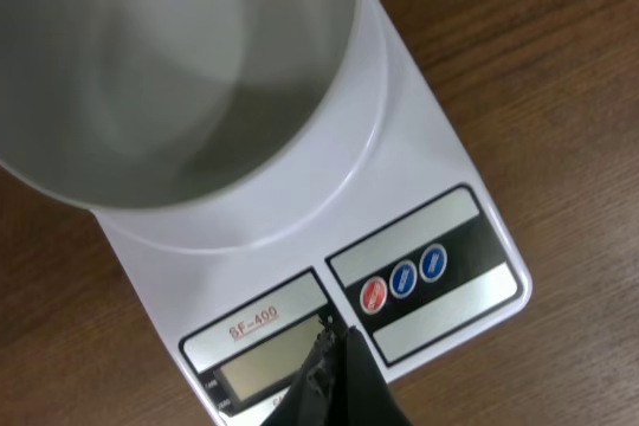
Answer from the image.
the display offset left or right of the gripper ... left 3.5 cm
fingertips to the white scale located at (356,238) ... 7.0 cm
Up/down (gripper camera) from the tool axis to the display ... down
